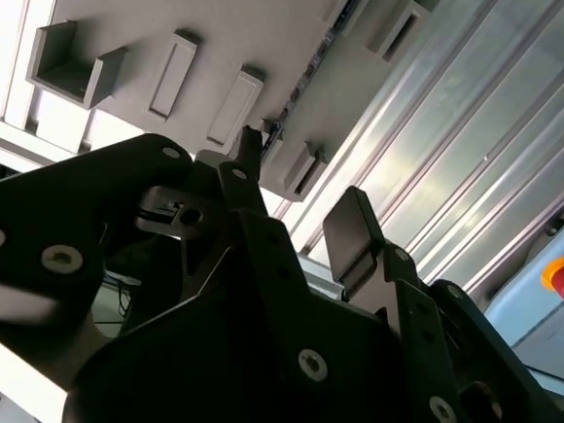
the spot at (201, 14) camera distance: 0.237 meters.
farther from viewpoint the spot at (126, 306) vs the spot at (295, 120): The spot at (126, 306).
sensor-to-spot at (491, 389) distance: 0.094 meters.
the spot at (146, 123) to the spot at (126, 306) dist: 1.155 meters.
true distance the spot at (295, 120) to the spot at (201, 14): 0.092 meters.
